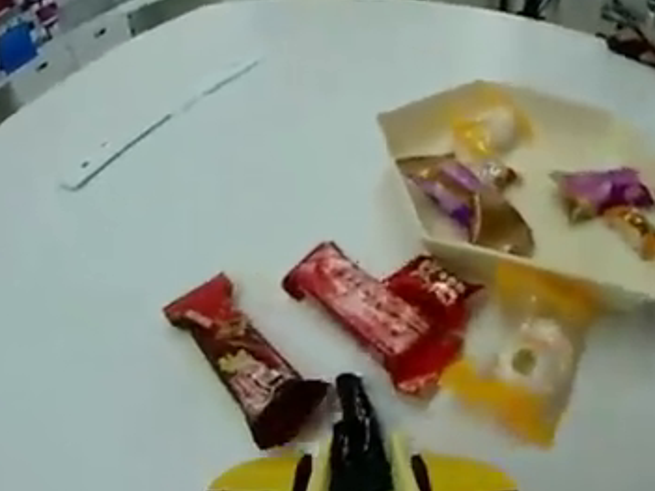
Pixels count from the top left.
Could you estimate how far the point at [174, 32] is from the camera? ~752 millimeters
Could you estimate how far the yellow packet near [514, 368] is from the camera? ~131 millimeters
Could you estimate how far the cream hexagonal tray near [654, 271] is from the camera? ~159 millimeters
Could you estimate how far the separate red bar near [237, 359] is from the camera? ~157 millimeters
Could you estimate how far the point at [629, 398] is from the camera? ~129 millimeters
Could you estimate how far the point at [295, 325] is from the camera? ~182 millimeters
